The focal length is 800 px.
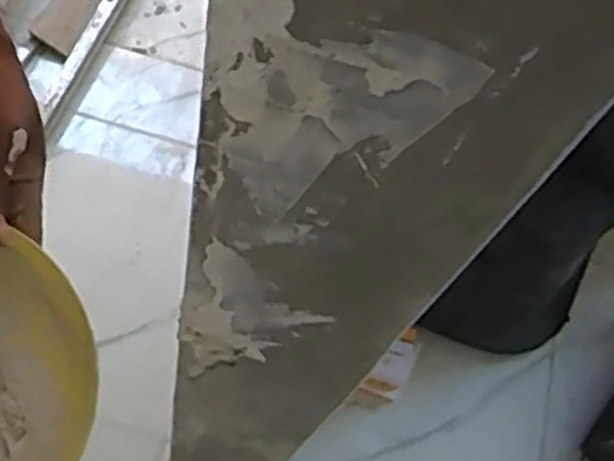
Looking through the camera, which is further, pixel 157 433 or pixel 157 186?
pixel 157 186

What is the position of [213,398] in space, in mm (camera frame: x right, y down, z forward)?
(-76, 135, 642)

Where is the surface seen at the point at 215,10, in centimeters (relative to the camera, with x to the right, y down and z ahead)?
(-2.8, -6.6, 23.5)

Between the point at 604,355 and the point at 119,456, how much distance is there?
0.79m

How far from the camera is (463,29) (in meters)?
0.23

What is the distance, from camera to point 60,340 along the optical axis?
1.373 feet

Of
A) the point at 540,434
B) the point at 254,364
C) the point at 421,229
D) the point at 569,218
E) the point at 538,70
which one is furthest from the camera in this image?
the point at 540,434

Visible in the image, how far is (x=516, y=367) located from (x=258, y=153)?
1114 mm

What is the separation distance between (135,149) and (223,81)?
1.15 meters

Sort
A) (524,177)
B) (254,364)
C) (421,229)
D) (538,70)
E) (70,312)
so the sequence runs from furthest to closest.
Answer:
1. (254,364)
2. (70,312)
3. (421,229)
4. (524,177)
5. (538,70)

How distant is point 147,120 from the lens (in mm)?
1405

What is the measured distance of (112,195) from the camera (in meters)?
1.32

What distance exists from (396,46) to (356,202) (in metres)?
0.10

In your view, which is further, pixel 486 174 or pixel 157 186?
pixel 157 186

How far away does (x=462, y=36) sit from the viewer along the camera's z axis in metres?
0.23

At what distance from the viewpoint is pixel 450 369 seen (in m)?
1.30

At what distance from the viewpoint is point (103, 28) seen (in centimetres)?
141.8

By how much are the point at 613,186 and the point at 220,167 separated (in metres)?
0.88

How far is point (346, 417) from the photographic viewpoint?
125.3cm

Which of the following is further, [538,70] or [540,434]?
[540,434]

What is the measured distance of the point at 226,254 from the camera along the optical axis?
1.276 feet

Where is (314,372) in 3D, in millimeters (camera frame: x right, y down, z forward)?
(3, 90, 519)
